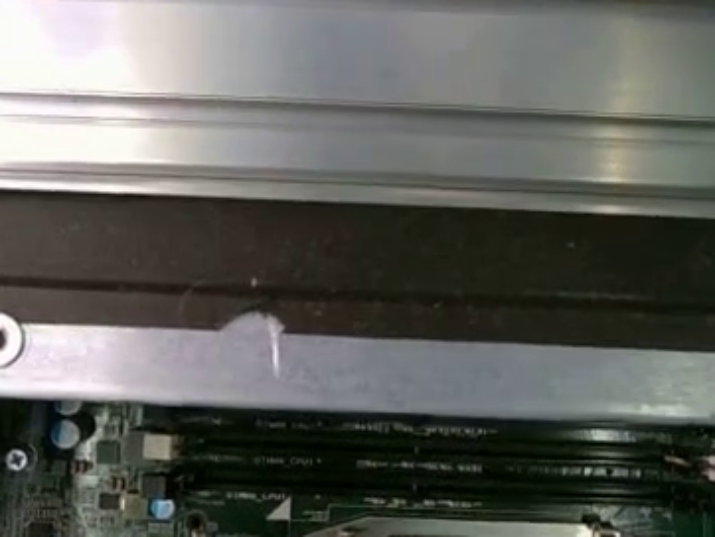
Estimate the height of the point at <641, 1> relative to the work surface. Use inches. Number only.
0.0
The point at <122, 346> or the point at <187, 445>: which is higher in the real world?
point at <122, 346>
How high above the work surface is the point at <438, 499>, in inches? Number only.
1.5
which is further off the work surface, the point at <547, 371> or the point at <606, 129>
point at <547, 371>
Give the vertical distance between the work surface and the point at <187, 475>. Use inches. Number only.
1.7
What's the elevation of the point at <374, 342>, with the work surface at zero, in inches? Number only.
7.2
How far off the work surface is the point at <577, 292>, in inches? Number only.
7.2
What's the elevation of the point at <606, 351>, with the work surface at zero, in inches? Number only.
7.2
